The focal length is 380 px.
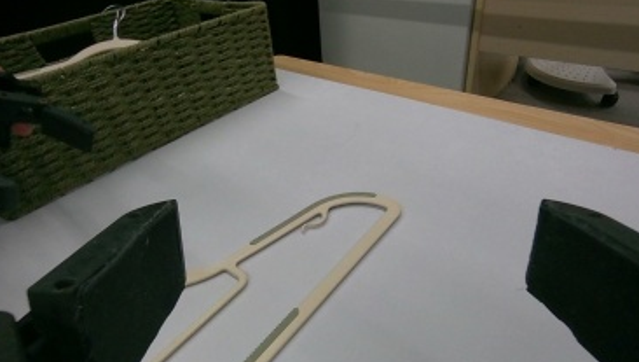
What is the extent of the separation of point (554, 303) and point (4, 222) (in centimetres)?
47.5

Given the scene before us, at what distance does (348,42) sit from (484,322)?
5.304ft

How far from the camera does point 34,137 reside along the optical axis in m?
0.371

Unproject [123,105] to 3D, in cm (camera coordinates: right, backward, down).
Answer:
(-21.7, -42.1, -8.3)

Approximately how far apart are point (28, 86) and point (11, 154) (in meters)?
0.105

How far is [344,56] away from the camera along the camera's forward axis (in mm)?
1745

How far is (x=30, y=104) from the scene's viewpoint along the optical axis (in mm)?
283

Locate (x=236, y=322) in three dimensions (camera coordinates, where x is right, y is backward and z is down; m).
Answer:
(-0.057, -0.257, 0.097)

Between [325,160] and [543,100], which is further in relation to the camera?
[543,100]

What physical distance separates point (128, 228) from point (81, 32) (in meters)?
0.651

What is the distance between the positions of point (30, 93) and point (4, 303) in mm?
166

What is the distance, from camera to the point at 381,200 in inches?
13.36

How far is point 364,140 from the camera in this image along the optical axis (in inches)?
17.02

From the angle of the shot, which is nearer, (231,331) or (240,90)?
(231,331)

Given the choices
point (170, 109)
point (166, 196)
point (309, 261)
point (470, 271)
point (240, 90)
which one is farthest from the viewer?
point (240, 90)

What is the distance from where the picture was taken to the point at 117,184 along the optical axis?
1.358 ft

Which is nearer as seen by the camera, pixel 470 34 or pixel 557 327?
pixel 557 327

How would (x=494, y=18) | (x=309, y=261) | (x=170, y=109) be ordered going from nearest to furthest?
(x=309, y=261), (x=170, y=109), (x=494, y=18)

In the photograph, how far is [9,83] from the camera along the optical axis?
0.291 meters

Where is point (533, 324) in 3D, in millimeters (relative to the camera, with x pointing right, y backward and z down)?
(133, -232, 89)

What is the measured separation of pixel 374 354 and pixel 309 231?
0.119 meters

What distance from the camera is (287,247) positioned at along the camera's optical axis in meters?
0.310

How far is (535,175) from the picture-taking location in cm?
34.8
